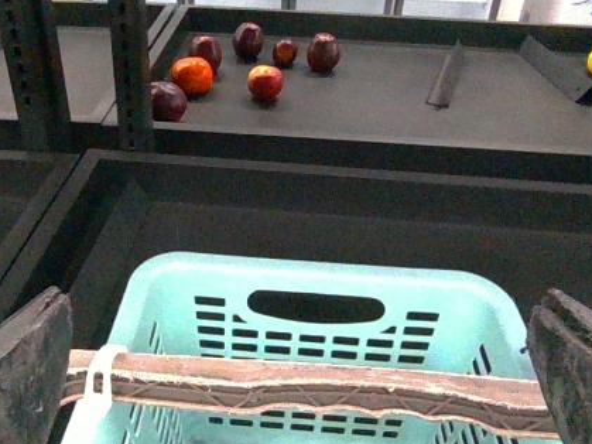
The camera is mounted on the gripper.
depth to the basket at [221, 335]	48.1 cm
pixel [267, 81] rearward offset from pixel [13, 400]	108.9 cm
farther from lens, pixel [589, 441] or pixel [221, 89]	pixel [221, 89]
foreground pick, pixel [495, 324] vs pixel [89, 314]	pixel [495, 324]
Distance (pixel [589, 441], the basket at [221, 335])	41.0 cm
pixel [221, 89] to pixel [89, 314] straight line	72.7 cm
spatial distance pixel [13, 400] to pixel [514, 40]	165.3 cm
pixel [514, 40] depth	152.2 cm
